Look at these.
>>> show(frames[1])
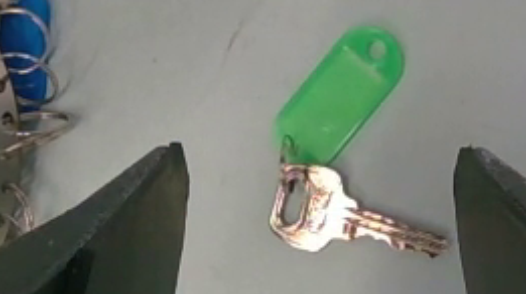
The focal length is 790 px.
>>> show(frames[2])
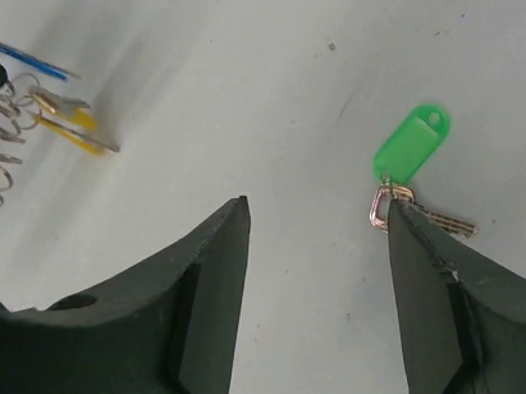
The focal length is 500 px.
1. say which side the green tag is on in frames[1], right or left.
Right.
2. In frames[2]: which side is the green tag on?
Right.
